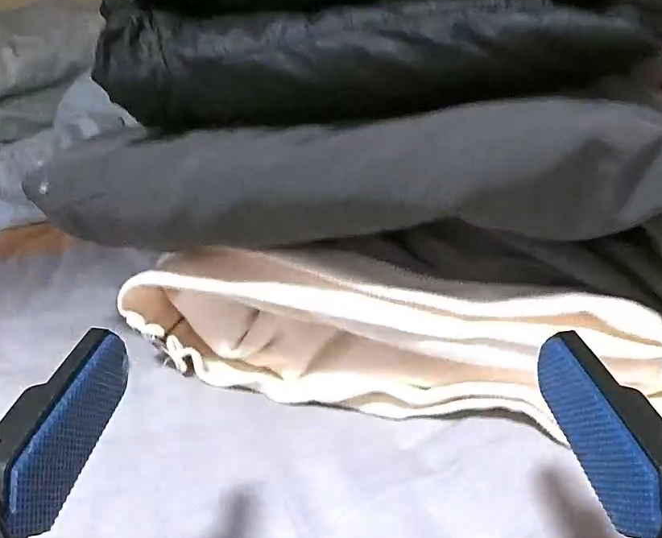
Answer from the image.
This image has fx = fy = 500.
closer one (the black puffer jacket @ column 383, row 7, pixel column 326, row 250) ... black puffer jacket @ column 383, row 7
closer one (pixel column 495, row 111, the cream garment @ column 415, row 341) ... pixel column 495, row 111
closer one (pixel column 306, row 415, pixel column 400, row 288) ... pixel column 400, row 288
